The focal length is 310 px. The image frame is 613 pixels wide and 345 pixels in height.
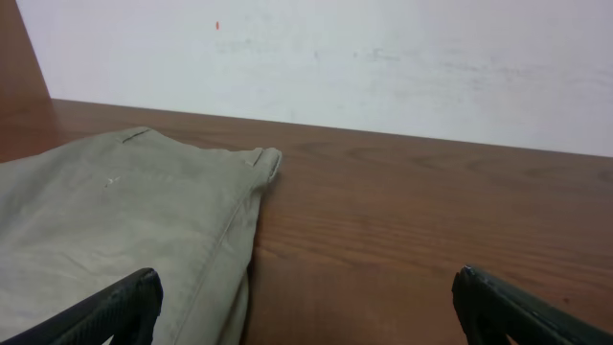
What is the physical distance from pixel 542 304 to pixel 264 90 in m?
0.56

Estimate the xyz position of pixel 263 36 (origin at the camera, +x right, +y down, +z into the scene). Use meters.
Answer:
(-0.076, -0.235, 0.532)

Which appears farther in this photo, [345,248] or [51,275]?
[345,248]

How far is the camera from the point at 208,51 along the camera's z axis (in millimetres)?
551

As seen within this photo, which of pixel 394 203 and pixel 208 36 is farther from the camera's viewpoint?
pixel 208 36

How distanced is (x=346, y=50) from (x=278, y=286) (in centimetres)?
41.2

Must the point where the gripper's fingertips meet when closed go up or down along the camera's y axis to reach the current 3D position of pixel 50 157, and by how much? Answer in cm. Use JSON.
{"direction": "up", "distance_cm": 5.1}

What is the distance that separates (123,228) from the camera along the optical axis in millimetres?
236

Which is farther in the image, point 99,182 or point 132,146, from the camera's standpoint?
point 132,146

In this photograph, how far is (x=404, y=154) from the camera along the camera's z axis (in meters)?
0.54

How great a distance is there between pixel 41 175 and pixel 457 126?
0.63m

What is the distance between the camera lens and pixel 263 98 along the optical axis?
1.934 ft

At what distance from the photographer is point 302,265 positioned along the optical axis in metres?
0.31

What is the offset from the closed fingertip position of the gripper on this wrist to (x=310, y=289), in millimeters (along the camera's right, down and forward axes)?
(3, 75, 195)

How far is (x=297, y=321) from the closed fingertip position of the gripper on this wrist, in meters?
0.19

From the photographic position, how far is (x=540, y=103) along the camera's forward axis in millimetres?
564

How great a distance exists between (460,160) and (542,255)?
0.22m

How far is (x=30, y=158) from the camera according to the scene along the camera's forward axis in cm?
31.1

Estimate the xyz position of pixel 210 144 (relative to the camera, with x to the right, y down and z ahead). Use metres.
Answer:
(-0.161, -0.049, 0.512)

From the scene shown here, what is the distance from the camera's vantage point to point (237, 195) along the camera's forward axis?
0.29 m

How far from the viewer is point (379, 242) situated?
1.150ft

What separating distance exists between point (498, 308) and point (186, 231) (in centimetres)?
21.5

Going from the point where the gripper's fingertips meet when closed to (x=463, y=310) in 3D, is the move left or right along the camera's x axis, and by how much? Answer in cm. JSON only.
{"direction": "right", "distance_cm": 4.7}

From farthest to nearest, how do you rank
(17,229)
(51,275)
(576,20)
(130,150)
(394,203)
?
(576,20), (394,203), (130,150), (17,229), (51,275)

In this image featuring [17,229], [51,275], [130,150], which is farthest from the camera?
[130,150]

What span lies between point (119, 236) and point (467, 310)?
23.3 centimetres

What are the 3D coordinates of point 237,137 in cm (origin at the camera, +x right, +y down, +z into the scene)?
(-12.4, -6.3, 54.0)
